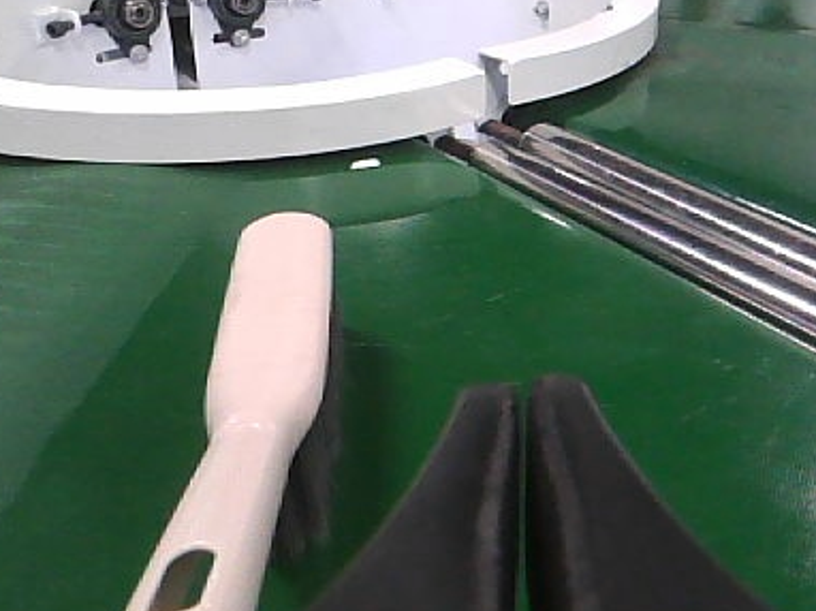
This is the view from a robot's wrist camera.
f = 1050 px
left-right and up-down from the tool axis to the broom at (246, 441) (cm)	left by 7, down by 9
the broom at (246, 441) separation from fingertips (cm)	19
